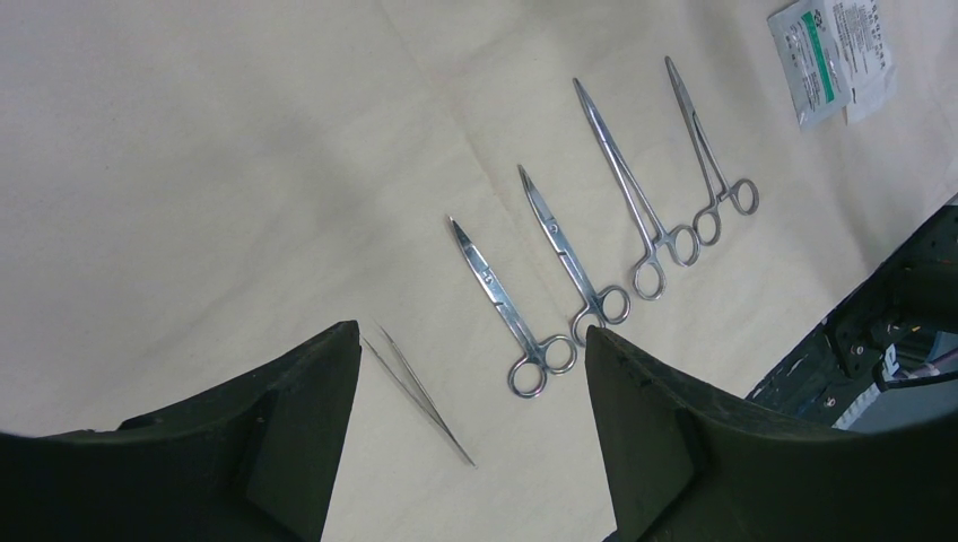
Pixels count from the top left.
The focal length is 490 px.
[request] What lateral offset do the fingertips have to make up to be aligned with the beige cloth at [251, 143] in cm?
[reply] 11.3 to the left
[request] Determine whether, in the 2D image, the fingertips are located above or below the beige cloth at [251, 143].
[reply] below
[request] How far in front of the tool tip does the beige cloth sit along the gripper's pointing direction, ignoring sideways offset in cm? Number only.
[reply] 12.7
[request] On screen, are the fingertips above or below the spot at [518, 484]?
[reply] above
